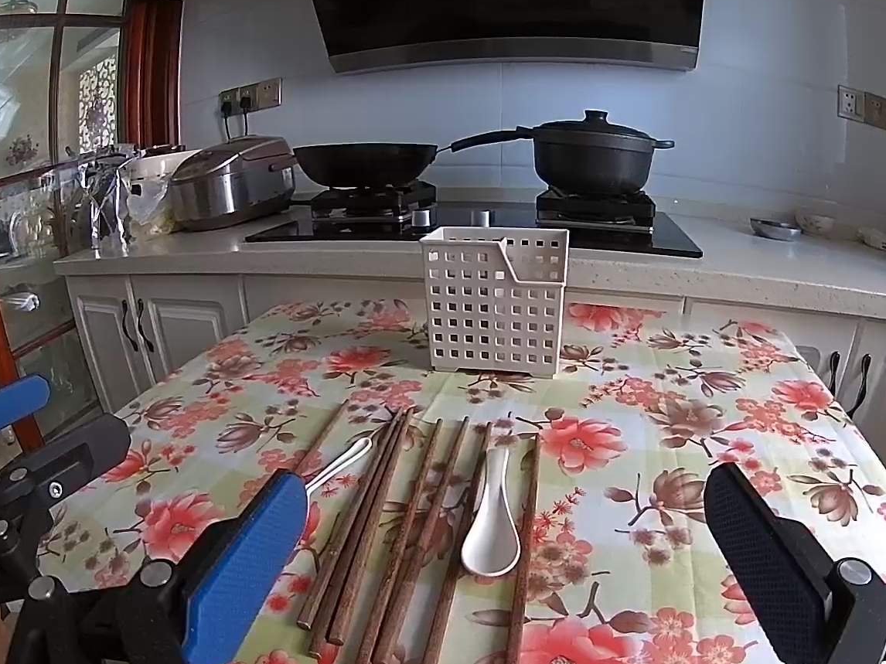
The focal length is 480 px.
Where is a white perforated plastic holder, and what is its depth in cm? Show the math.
Location: (495, 308)
Opposite edges: (425, 299), (564, 303)
Span in pixels = sqrt((564 - 425)^2 + (303 - 299)^2) = 139 px
Physical span: about 14.5 cm
Depth = focal length * physical span / span in pixels = 480 * 14.5 / 139 = 50.1 cm
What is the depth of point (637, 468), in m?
0.370
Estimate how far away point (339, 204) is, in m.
0.902
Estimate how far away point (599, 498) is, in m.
0.338
